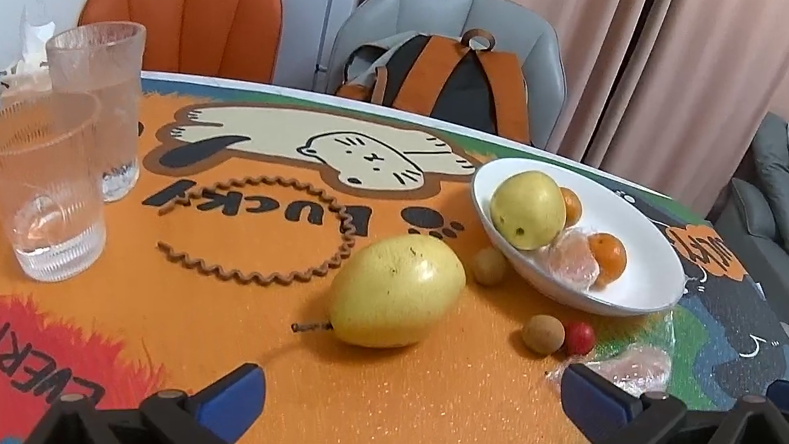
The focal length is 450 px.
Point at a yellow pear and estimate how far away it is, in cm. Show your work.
Position in the image: (397, 286)
Endpoints: (330, 291), (461, 291)
Size in the image = 461 - 330 = 131 px
Actual size: about 7.1 cm
Depth = focal length * actual size / size in the image = 450 * 7.1 / 131 = 24.4 cm
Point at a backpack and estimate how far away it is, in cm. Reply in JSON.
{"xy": [461, 82], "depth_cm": 77.3}
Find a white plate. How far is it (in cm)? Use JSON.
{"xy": [650, 284], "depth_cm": 35.6}
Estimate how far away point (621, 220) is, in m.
0.419
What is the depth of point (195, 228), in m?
0.292
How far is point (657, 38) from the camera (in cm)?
136.4
